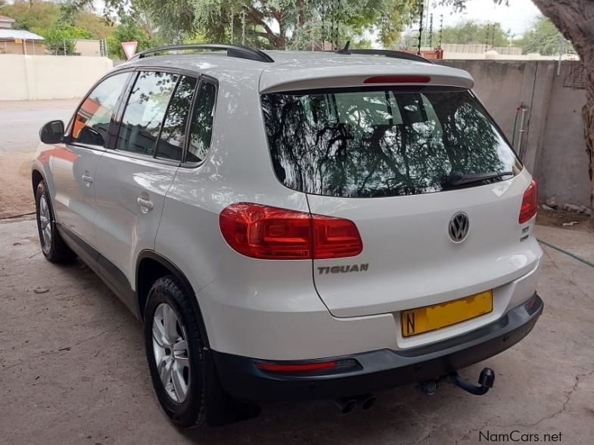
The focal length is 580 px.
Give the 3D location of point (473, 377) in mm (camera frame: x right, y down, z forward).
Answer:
(1026, 903, 3390)

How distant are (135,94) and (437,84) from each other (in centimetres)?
180

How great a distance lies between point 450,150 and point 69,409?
235 centimetres

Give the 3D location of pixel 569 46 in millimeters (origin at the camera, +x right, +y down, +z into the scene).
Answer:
(3813, -2468, 8149)

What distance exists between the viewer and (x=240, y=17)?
45.0ft

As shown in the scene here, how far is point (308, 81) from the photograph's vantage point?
7.87ft

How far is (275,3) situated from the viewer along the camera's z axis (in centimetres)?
1155

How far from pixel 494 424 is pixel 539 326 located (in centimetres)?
137

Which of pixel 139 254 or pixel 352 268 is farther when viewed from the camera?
pixel 139 254

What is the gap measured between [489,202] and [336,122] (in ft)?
2.58

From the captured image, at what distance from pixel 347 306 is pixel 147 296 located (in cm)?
126

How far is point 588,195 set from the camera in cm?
751

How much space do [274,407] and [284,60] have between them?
1777 millimetres

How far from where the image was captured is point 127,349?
3.75 metres

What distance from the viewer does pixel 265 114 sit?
7.85ft

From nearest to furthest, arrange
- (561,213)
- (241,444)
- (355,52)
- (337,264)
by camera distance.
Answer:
(337,264) < (241,444) < (355,52) < (561,213)

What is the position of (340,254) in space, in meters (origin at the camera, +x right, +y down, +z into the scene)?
(0.17, 0.12, 2.24)

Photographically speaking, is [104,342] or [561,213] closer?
[104,342]

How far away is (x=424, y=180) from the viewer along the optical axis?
2457mm

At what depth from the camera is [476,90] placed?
8203 mm

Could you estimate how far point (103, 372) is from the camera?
3.46 meters

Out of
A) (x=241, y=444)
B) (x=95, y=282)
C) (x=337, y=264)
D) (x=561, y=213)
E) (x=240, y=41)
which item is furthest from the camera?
(x=240, y=41)
